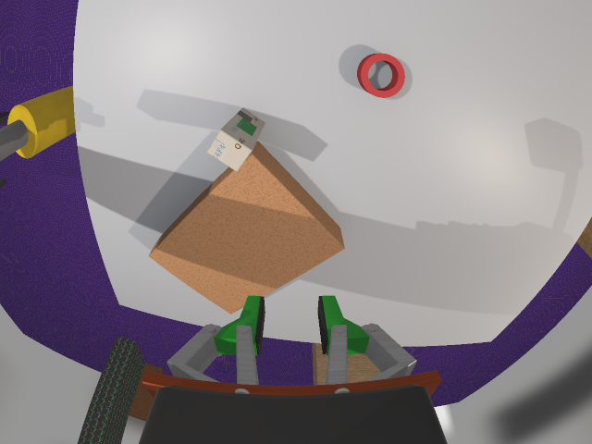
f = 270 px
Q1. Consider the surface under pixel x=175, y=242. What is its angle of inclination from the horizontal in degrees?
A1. 0°

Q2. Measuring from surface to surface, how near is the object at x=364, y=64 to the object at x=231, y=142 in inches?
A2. 4.4 in

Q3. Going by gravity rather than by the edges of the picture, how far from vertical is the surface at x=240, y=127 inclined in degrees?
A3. 0°

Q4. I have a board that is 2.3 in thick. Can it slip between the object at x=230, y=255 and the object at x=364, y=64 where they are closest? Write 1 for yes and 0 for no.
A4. 1

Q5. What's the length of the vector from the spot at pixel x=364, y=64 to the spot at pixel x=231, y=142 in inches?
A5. 6.0 in

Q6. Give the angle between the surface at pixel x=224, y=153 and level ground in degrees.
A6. 0°

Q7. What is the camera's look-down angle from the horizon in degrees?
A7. 56°

